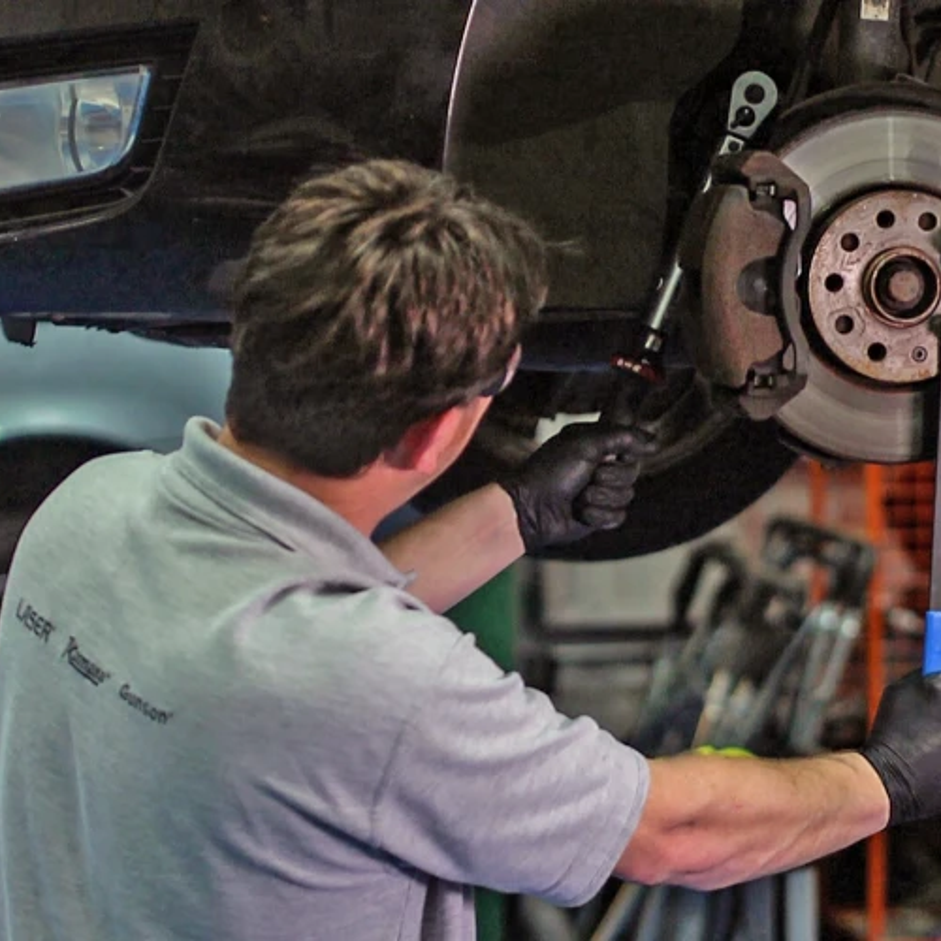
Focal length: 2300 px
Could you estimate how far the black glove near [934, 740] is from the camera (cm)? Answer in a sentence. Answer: Relative to the camera, the black glove near [934, 740] sits at a depth of 175 cm.
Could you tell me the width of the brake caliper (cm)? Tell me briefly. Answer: The width of the brake caliper is 9 cm.
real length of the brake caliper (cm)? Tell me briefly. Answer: At its longest, the brake caliper measures roughly 20 cm.
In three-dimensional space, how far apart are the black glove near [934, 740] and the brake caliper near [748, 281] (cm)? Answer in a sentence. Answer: The actual distance between the black glove near [934, 740] and the brake caliper near [748, 281] is close to 38 cm.
